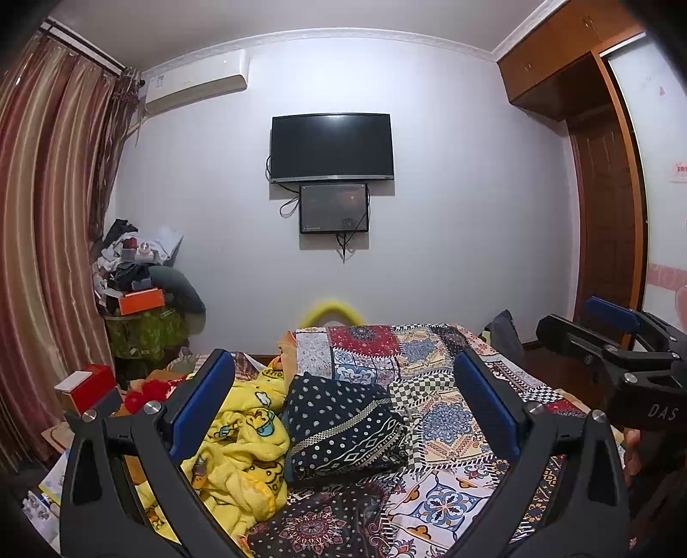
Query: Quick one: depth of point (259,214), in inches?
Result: 57.4 inches
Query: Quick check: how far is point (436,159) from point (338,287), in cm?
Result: 100.4 centimetres
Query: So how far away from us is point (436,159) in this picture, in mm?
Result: 1455 millimetres
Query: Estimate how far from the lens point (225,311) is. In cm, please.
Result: 152.5 centimetres
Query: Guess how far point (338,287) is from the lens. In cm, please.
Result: 154.8 centimetres
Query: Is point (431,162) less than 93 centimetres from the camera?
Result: No
